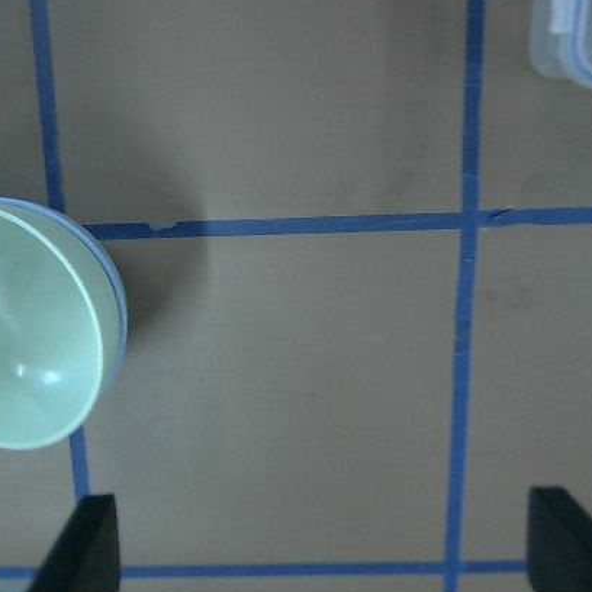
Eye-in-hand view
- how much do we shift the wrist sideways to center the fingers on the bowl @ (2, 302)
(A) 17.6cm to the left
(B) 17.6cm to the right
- (A)
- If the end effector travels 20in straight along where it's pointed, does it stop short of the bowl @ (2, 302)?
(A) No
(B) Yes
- (A)
